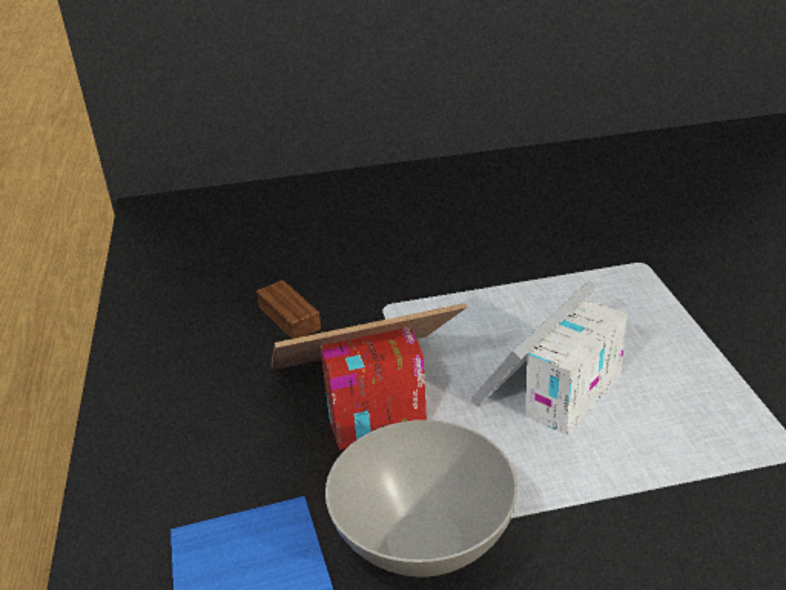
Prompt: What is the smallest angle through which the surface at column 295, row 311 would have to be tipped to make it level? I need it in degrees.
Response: Approximately 1 degree

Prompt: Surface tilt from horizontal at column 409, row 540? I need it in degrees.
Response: Approximately 0 degrees

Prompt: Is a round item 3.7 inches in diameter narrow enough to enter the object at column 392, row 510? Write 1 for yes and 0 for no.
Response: 1

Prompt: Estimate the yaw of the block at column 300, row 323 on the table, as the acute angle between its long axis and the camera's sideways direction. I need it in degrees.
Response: Approximately 55 degrees

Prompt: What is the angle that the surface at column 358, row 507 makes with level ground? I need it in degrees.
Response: Approximately 52 degrees

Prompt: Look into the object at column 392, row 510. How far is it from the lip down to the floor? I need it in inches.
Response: Approximately 2.5 inches

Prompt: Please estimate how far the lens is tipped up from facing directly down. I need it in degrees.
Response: Approximately 56 degrees

